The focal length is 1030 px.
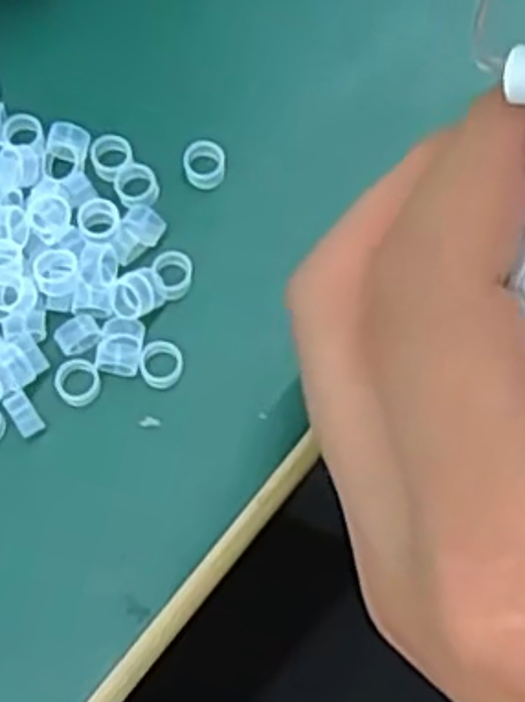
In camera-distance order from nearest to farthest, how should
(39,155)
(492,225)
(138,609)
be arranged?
1. (492,225)
2. (138,609)
3. (39,155)

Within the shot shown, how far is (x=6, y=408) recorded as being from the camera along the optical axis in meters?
0.204

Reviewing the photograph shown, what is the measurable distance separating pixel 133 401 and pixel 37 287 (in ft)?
0.099

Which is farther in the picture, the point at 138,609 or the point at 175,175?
the point at 175,175

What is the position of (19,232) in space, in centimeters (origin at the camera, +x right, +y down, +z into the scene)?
(-5.0, -2.4, 21.3)

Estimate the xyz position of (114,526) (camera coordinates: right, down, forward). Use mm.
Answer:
(-30, 35, 204)

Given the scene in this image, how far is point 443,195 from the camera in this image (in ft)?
0.474

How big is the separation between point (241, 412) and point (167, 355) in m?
0.019

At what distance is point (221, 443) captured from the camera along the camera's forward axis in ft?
0.682

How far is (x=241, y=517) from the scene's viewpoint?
8.05 inches

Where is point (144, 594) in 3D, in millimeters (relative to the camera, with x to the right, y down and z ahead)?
(-23, 47, 198)

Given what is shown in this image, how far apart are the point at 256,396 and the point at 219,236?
3.6 centimetres

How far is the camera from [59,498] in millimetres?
206

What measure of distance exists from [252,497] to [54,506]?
4.0cm

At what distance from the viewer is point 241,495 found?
0.205m

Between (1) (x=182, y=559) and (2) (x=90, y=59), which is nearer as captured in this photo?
(1) (x=182, y=559)

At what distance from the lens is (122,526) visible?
0.669 feet

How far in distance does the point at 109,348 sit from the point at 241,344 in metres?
0.027

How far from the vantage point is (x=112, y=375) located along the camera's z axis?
0.210m

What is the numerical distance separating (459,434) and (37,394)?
103 millimetres

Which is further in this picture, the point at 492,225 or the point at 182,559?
the point at 182,559

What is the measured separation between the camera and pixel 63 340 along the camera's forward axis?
21.1 centimetres

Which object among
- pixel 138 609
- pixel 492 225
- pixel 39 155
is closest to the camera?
pixel 492 225
